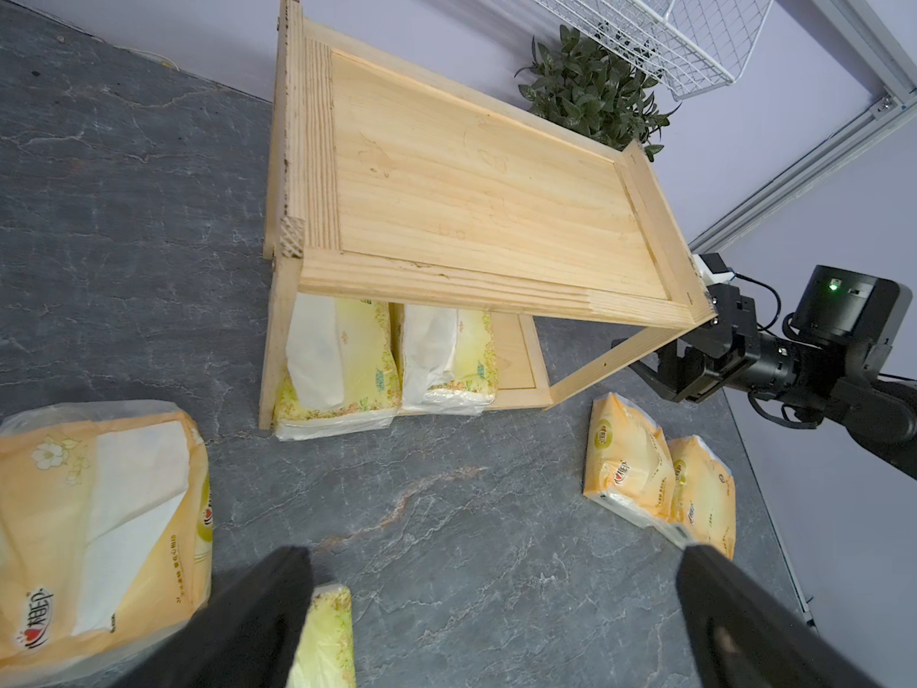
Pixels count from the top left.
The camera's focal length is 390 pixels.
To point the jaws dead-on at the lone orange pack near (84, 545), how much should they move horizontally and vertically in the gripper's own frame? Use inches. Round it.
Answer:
It's 9 in to the left and 5 in down in the gripper's frame.
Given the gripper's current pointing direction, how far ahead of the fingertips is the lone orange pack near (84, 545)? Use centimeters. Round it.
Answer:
Roughly 9 cm.
